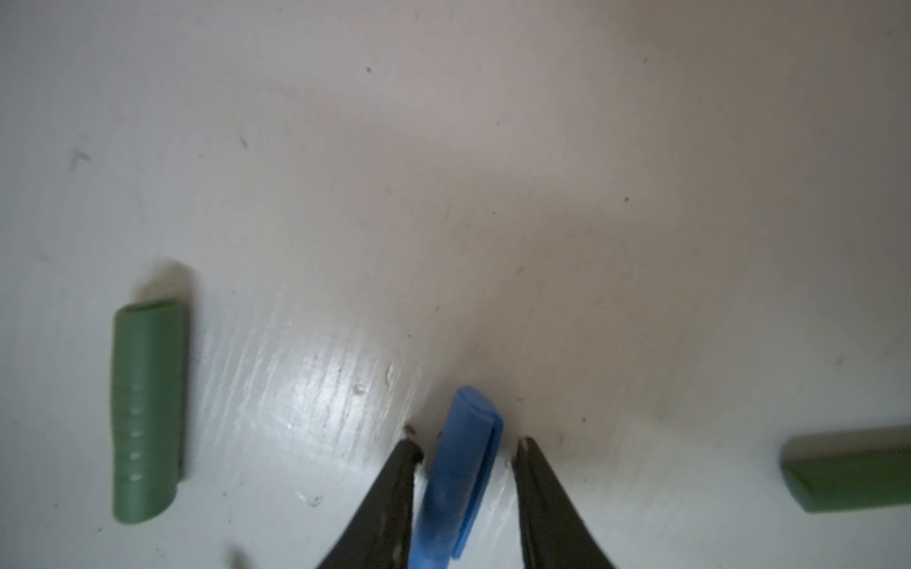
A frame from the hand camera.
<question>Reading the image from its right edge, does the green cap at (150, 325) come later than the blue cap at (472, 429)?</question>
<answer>yes</answer>
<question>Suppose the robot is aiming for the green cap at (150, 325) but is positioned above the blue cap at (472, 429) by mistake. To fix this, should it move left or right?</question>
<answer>left</answer>
